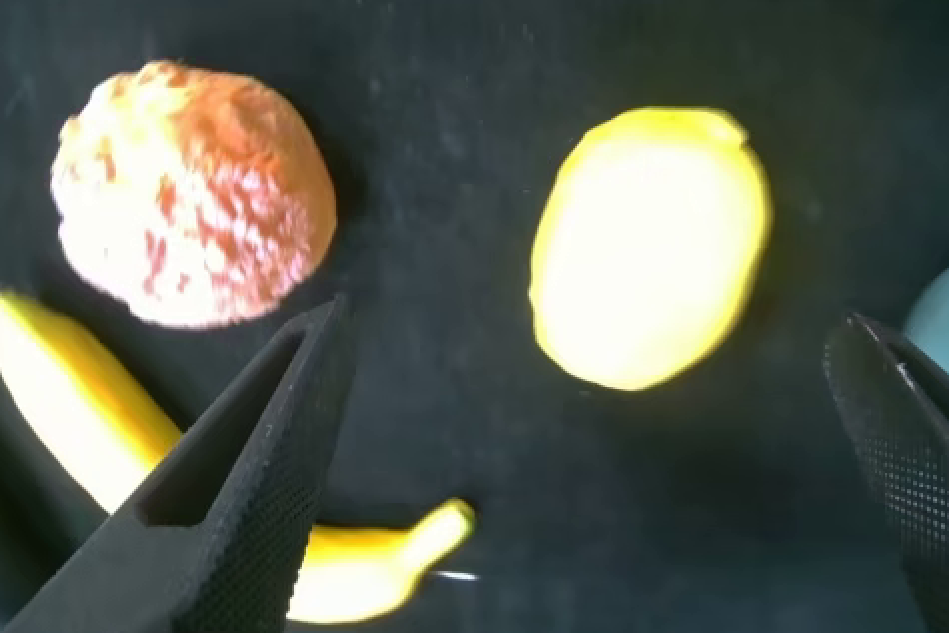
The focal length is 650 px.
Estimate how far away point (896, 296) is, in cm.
21.2
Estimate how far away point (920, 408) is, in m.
0.095
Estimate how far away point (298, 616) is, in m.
0.254
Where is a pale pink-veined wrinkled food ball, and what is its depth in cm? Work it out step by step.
Location: (190, 178)
Opposite edges: (193, 68), (193, 328)
Apparent size = 328 - 68 = 260 px
Physical size ≈ 7.1 cm
Depth = focal length * physical size / apparent size = 650 * 7.1 / 260 = 17.8 cm
